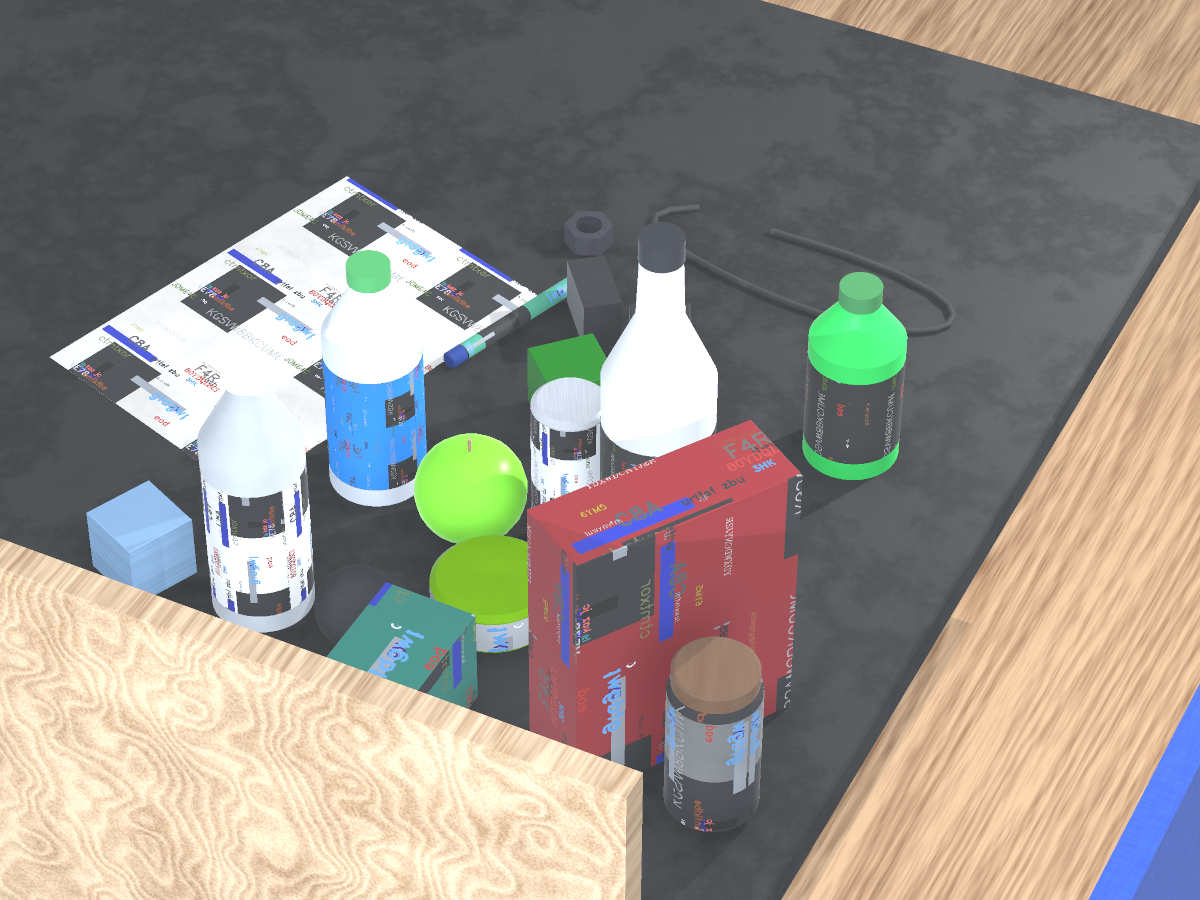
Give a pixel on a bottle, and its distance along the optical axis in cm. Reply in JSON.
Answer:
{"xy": [854, 383], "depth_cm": 248.2}

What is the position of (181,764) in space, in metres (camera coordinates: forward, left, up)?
(2.053, 0.237, -0.178)

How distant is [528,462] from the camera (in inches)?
100.58

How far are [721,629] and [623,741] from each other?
9.6 centimetres

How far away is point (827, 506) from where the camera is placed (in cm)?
252.2

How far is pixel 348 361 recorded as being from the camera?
243.5 cm

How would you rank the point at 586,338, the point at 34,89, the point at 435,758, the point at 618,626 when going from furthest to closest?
the point at 34,89, the point at 586,338, the point at 618,626, the point at 435,758

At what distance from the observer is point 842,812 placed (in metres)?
3.136

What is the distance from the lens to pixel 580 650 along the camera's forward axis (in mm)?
2228

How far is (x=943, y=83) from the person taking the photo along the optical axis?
2.889 meters

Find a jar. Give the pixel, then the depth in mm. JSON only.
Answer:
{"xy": [713, 734], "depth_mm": 2230}

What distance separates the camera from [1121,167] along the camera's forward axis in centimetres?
280.9

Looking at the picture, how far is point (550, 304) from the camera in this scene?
2673 mm

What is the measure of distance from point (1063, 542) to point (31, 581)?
1.568 metres

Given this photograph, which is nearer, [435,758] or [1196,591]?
[435,758]

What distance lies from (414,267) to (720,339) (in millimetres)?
241

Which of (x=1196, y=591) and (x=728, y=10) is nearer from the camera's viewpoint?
(x=728, y=10)

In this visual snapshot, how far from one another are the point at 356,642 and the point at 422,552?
0.184 metres

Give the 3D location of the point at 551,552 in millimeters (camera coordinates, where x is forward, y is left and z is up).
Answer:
(2206, 30, -62)
